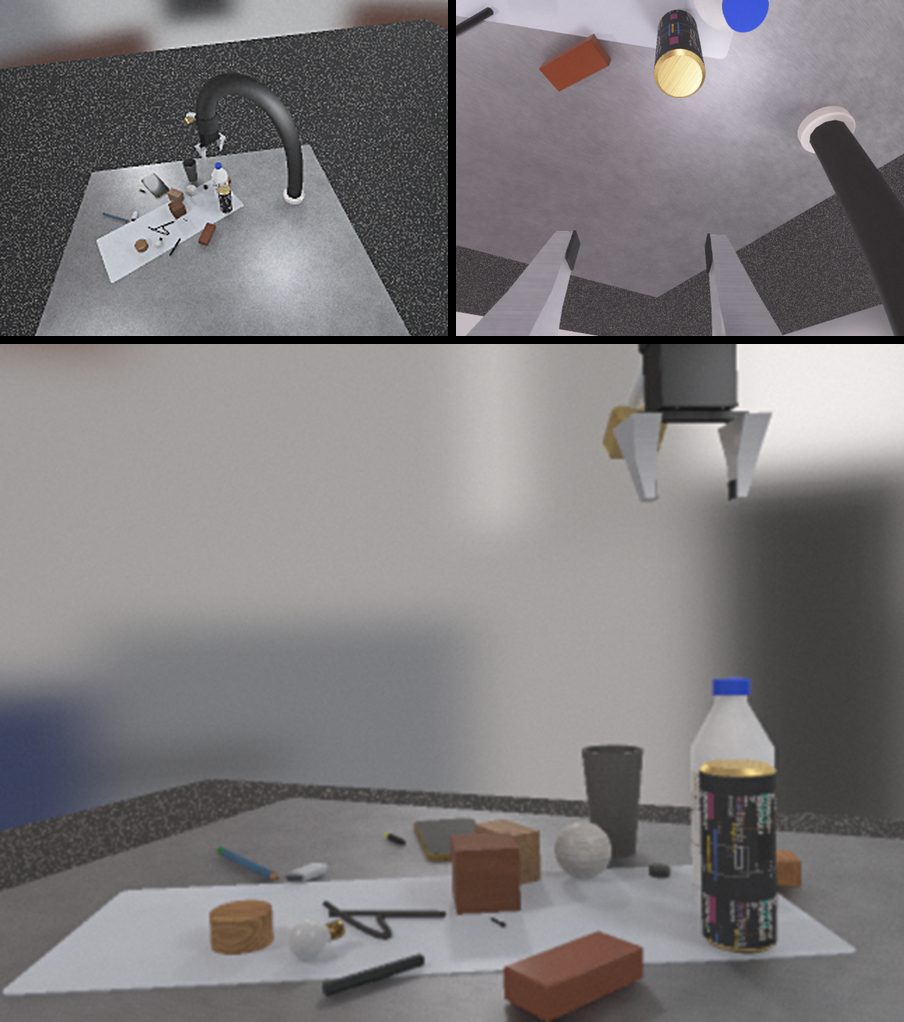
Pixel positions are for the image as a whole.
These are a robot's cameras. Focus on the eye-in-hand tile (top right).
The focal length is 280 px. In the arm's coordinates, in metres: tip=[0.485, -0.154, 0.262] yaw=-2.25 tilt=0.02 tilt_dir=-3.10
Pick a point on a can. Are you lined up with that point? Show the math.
Can: at (679, 55)
Spot straight below the gripper: (660, 17)
Offset right in the picture ≈ 0.021 m
Offset up in the picture ≈ 0.007 m, after correcting for the viewing angle (in raw pixels, the point is below the landing spot)
Picture right, in the arm's axes = (cos(yaw), sin(yaw)) = (cos(-2.25), sin(-2.25)) = (-0.628, -0.778)
Picture up, in the arm's axes = (-sin(yaw), cos(yaw)) = (0.778, -0.628)
Move = offset right × picture right + offset up × picture up = 0.021 × (-0.628, -0.778) + 0.007 × (0.778, -0.628) = (-0.008, -0.021) m
Goal = tip + move = (0.485, -0.154) + (-0.008, -0.021) = (0.477, -0.175) m
Length of the move = √((-0.008)² + (-0.021)²) = 0.022 m
Lined up (within 0.02 m)? 0.022 ≥ 0.02, so no
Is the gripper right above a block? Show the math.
Block: at (576, 63)
Spot straight below the gripper: (660, 17)
Offset right in the picture ≈ -0.114 m
Offset up in the picture ≈ -0.058 m
Picture right, in the arm's axes = (cos(yaw), sin(yaw)) = (cos(-2.25), sin(-2.25)) = (-0.628, -0.778)
Picture up, in the arm's axes = (-sin(yaw), cos(yaw)) = (0.778, -0.628)
Move = offset right × picture right + offset up × picture up = -0.114 × (-0.628, -0.778) + (-0.058) × (0.778, -0.628) = (0.026, 0.125) m
Goal = tip + move = (0.485, -0.154) + (0.026, 0.125) = (0.511, -0.029) m
Length of the move = √(0.026² + 0.125²) = 0.128 m
Lined up (within 0.02 m)? 0.128 ≥ 0.02, so no
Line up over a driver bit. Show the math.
Driver bit: at (474, 20)
Spot straight below the gripper: (660, 17)
Offset right in the picture ≈ -0.238 m
Offset up in the picture ≈ -0.014 m
Picture right, in the arm's axes = (cos(yaw), sin(yaw)) = (cos(-2.25), sin(-2.25)) = (-0.628, -0.778)
Picture up, in the arm's axes = (-sin(yaw), cos(yaw)) = (0.778, -0.628)
Move = offset right × picture right + offset up × picture up = -0.238 × (-0.628, -0.778) + (-0.014) × (0.778, -0.628) = (0.139, 0.194) m
Goal = tip + move = (0.485, -0.154) + (0.139, 0.194) = (0.624, 0.040) m
Length of the move = √(0.139² + 0.194²) = 0.239 m
Lined up to begin with (within 0.02 m)? 0.239 ≥ 0.02, so no
